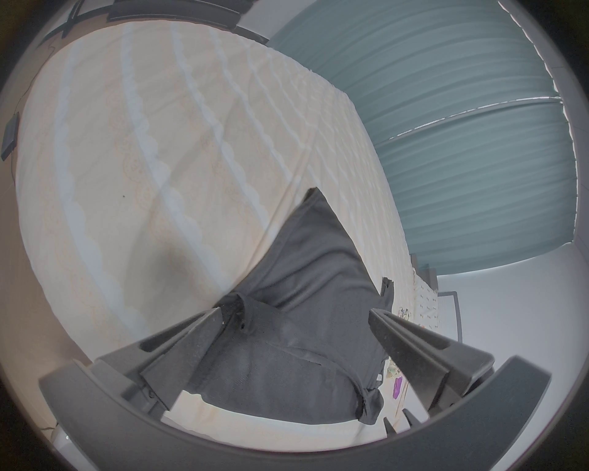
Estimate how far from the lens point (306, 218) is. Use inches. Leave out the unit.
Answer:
8.9
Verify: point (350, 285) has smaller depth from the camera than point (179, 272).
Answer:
No
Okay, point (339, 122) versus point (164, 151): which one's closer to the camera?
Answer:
point (164, 151)
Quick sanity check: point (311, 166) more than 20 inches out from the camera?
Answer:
No
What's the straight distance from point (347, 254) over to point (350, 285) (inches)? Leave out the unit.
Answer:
2.5
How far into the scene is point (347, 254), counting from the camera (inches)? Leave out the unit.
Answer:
11.6
